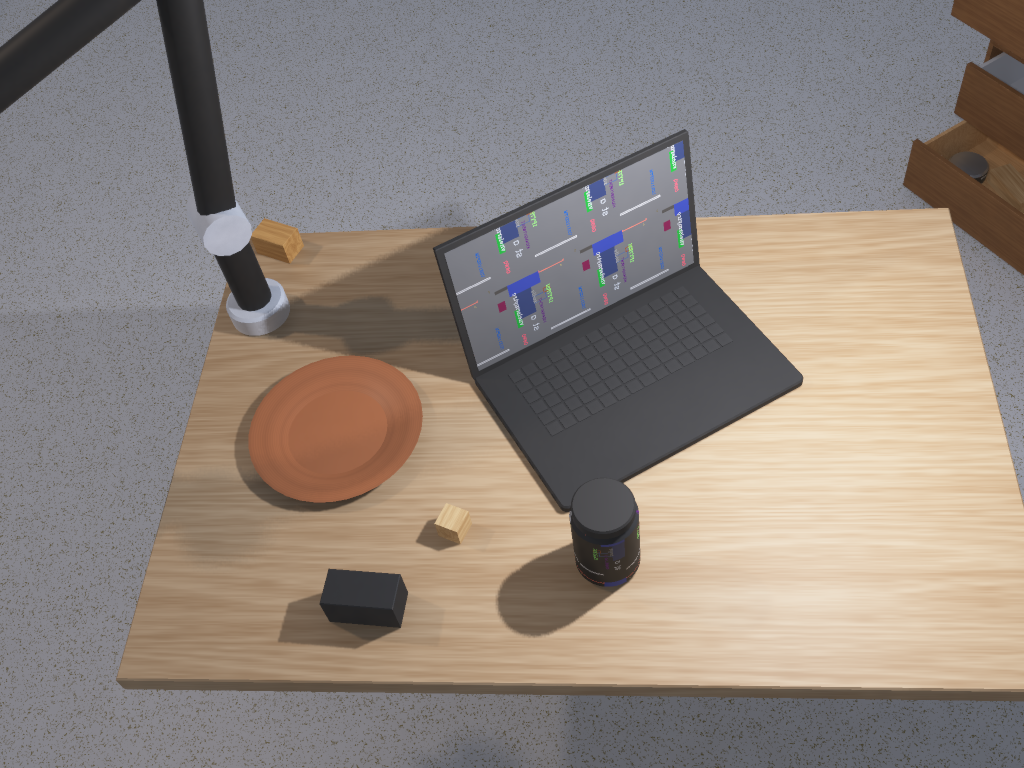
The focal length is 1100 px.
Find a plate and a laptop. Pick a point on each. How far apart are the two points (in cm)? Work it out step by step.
Plate: pixel (335, 429), depth ≈ 137.3 cm
Laptop: pixel (606, 324), depth ≈ 141.5 cm
Gap across the image ≈ 36.9 cm
Depth gap = 141.5 - 137.3 = 4.2 cm
Total distance = √(gap across the image² + depth gap²) = √(36.9² + 4.2²) = 37.1 cm
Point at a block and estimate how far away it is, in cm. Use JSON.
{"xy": [277, 240], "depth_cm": 153.8}
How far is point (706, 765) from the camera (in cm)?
174.7
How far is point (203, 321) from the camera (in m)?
2.441
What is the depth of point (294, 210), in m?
2.623
